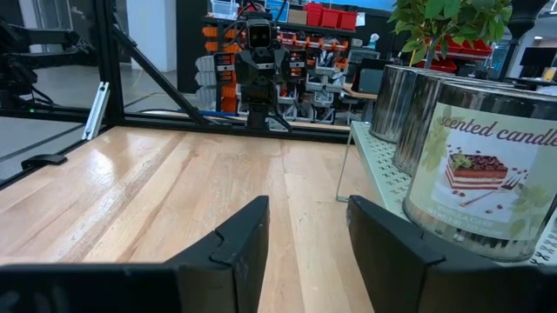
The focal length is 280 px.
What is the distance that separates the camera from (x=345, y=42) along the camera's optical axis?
2.346 m

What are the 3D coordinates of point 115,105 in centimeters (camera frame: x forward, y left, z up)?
(69.5, 41.0, 13.3)

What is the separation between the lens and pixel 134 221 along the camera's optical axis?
37.4 centimetres

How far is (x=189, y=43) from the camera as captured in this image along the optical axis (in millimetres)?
3379

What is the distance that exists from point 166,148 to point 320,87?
6.355ft

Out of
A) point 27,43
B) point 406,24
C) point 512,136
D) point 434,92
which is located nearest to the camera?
point 512,136

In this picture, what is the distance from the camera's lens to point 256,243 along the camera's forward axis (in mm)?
78

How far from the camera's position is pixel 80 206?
39.2cm

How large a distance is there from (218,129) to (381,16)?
11.052 ft

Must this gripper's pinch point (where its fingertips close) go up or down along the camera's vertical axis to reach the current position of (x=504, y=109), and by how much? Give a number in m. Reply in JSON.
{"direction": "up", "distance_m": 0.042}

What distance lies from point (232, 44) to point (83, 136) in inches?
87.14

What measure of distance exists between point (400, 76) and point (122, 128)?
0.661 meters

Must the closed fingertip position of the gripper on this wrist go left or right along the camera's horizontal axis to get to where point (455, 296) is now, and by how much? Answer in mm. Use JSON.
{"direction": "right", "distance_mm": 21}

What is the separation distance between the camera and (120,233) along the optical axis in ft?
1.148

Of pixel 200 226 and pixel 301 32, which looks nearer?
pixel 200 226

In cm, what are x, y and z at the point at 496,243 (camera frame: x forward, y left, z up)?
(14.8, -11.4, -4.5)

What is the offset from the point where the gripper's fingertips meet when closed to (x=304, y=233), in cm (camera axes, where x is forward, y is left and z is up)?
(28.0, -2.2, -8.4)

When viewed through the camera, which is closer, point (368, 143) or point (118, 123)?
point (368, 143)

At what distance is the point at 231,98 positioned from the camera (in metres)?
2.685

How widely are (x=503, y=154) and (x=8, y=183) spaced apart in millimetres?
599

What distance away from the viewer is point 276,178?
0.537 metres

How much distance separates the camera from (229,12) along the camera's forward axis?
2756 millimetres

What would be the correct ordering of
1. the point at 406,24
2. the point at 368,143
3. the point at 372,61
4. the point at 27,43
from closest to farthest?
the point at 368,143 < the point at 406,24 < the point at 27,43 < the point at 372,61

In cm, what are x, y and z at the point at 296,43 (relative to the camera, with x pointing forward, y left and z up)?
(230.7, -13.0, 94.5)

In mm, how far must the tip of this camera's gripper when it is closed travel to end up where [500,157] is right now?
101

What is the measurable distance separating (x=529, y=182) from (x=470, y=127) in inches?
1.45

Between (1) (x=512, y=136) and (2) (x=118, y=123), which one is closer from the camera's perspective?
(1) (x=512, y=136)
